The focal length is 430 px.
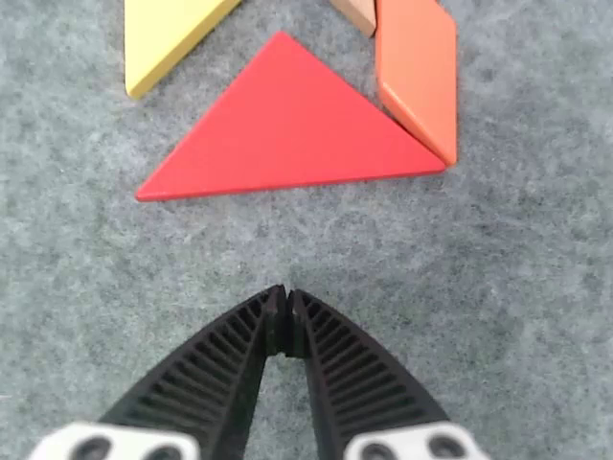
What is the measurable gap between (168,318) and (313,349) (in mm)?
53

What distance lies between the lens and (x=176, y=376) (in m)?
0.09

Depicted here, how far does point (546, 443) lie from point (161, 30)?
17.6cm

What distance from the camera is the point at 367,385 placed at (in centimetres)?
8.9

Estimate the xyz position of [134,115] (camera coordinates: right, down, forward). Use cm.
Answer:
(-5.6, -3.5, 13.3)

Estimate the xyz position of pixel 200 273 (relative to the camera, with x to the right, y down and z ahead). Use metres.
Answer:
(-0.035, 0.013, 0.132)

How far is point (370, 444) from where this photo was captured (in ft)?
0.24

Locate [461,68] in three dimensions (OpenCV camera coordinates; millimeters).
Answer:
(49, -54, 145)

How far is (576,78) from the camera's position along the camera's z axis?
15.0 centimetres

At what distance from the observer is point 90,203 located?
5.12 inches

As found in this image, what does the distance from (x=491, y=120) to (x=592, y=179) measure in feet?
0.13

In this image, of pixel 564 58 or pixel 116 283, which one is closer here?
pixel 116 283

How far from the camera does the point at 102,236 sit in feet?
0.43

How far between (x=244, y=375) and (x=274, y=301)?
24 millimetres

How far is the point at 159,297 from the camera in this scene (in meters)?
0.13

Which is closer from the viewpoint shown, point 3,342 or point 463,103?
point 3,342

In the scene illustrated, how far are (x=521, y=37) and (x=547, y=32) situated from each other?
10 millimetres

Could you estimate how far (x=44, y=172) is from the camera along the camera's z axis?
12.9cm

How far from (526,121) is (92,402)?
0.16 meters

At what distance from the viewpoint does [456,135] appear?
0.14 m

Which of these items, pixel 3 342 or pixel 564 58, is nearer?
pixel 3 342
